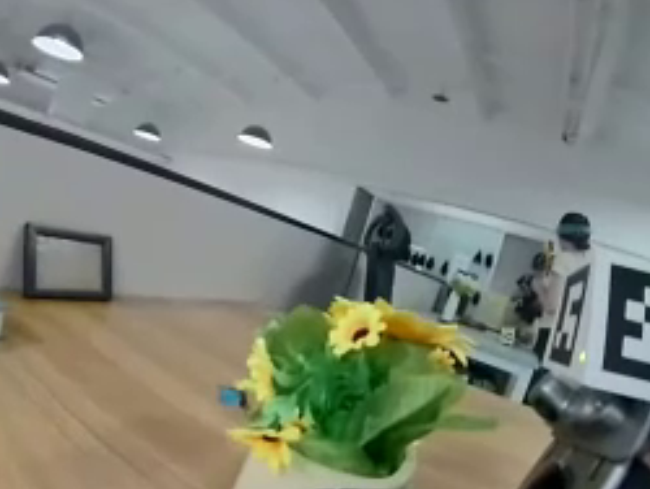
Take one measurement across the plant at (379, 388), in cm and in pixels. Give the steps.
Physical span ~ 12.1 cm
Edges: (243, 380), (461, 394)
Apparent span = sqrt((461 - 243)**2 + (394 - 380)**2) = 218 px
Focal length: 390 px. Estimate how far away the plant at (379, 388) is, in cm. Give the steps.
Distance = focal length * physical span / apparent span = 390 * 12.1 / 218 = 21.6 cm
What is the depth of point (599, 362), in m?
0.135
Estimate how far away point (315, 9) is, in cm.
377.9
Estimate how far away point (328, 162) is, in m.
6.020
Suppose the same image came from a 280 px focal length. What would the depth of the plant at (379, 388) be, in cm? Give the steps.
Distance = focal length * physical span / apparent span = 280 * 12.1 / 218 = 15.5 cm
